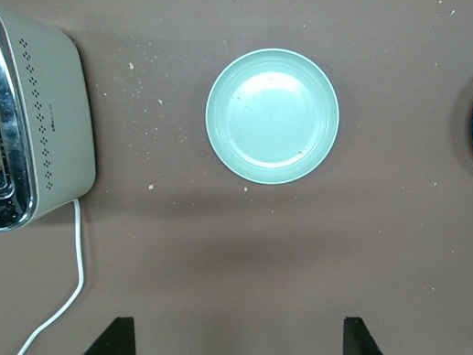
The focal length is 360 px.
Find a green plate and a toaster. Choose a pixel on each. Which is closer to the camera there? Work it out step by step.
Green plate: at (273, 108), depth ≈ 54.2 cm
Toaster: at (25, 62), depth ≈ 37.9 cm
Comparison: 37.9 < 54.2
Closer to the camera: toaster
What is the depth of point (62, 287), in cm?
60.3
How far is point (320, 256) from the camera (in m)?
0.607
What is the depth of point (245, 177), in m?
0.555
